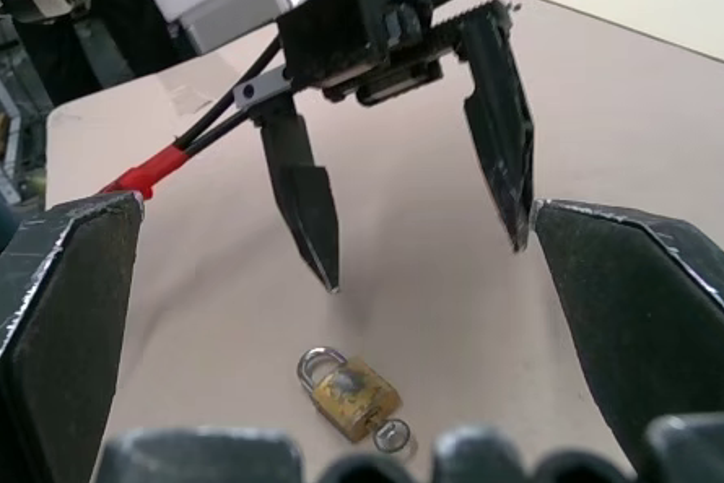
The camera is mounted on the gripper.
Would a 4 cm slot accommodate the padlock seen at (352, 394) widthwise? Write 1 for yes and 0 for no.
1

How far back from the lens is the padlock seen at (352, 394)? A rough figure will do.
8 in

